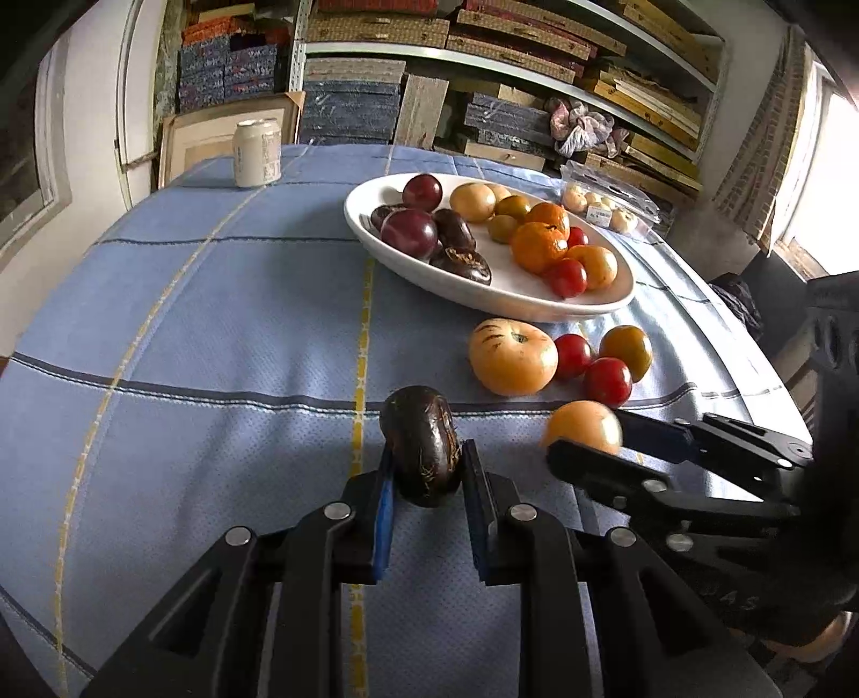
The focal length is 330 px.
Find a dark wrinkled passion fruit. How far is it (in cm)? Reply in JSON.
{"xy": [416, 420], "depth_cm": 10.2}
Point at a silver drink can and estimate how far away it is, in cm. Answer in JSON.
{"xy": [255, 139], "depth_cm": 28.2}
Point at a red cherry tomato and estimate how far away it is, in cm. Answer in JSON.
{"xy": [606, 376], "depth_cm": 16.8}
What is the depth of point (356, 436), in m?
0.14
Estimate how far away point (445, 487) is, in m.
0.10
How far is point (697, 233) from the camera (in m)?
1.17
